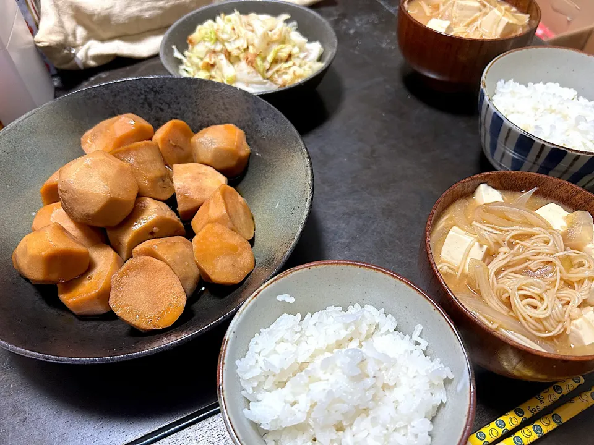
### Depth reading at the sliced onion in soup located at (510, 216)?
about 35.4 centimetres

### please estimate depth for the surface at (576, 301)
about 31.8 centimetres

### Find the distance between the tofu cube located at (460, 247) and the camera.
about 34.2 centimetres

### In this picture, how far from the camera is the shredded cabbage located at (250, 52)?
about 54.2 centimetres

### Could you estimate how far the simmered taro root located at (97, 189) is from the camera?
about 35.4 centimetres

